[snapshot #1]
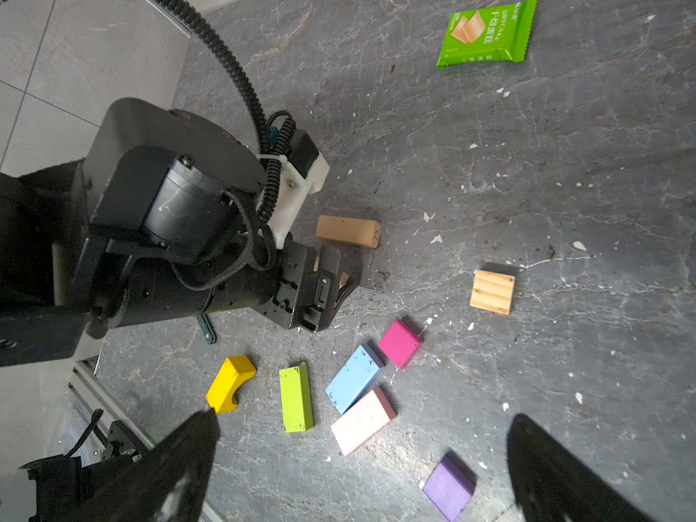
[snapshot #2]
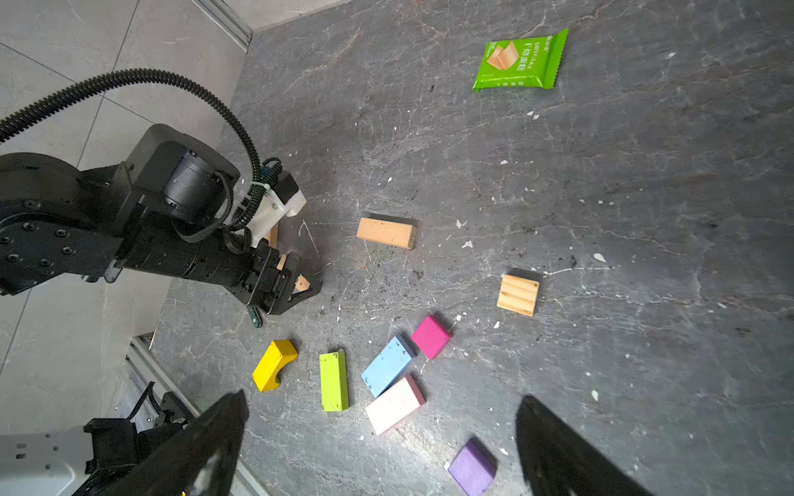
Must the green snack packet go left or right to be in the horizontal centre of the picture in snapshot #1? left
